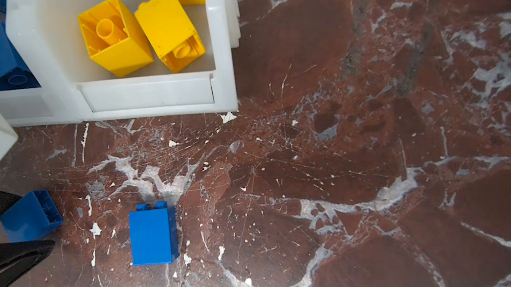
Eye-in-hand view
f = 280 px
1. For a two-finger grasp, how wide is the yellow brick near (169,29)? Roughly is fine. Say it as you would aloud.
Three centimetres.
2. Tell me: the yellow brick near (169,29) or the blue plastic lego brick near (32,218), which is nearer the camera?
The yellow brick.
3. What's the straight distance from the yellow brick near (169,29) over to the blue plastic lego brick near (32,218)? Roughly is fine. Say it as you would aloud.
Eighteen centimetres.
